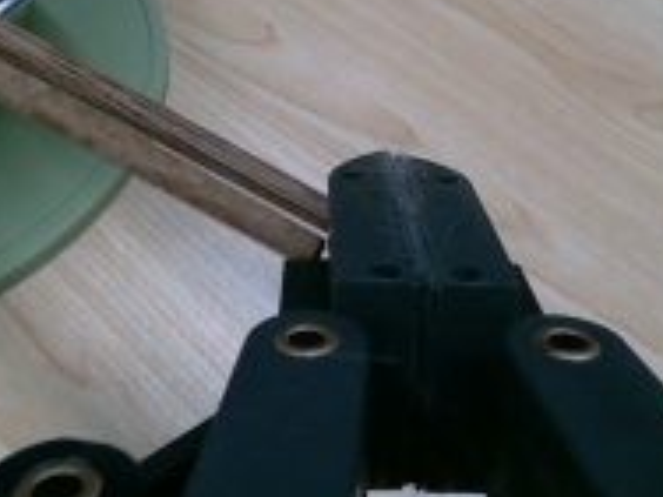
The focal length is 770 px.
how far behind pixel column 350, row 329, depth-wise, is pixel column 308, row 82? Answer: 0.120 m.
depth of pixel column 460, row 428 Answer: 0.081 m.
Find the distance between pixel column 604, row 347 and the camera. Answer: 0.074 m.
